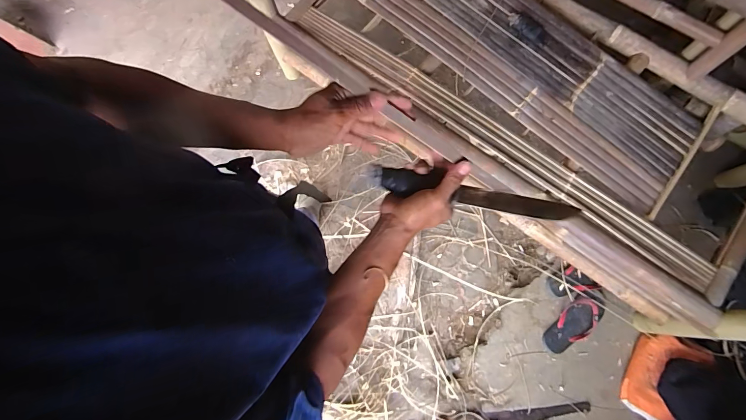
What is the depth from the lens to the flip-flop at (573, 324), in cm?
120.1
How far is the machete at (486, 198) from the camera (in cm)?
48.6
